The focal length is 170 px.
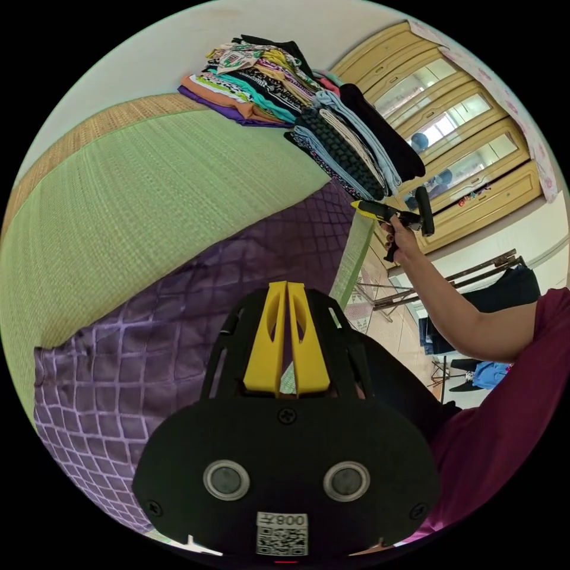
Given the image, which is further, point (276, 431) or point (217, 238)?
point (217, 238)

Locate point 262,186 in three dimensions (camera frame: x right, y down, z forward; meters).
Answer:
(-0.070, -0.291, 0.413)

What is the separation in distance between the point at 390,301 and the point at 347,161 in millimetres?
1416

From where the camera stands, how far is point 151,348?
185 mm

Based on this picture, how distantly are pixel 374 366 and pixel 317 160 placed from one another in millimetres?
820

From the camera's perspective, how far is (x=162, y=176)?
0.271 metres

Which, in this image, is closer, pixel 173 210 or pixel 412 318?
pixel 173 210

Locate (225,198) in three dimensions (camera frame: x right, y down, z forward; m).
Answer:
(-0.146, -0.218, 0.343)

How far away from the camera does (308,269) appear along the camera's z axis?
0.368 m

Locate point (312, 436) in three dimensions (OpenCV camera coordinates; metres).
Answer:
(0.008, 0.047, 0.042)

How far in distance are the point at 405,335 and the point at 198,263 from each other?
2831 millimetres

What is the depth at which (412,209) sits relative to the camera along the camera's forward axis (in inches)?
54.44

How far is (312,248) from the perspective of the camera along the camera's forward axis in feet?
1.292

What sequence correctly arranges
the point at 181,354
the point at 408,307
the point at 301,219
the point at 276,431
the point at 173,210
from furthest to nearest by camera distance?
the point at 408,307 → the point at 301,219 → the point at 173,210 → the point at 181,354 → the point at 276,431

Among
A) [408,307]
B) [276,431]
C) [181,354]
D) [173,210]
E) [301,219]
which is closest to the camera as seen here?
[276,431]

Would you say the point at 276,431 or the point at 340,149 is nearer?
the point at 276,431

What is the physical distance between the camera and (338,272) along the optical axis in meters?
0.442

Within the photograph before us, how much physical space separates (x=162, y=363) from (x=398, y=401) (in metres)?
0.458

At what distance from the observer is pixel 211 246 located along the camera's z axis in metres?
0.290

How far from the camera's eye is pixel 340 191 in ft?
1.905

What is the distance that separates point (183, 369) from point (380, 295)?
83.75 inches

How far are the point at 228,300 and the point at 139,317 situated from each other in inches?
5.74

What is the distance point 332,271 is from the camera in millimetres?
413
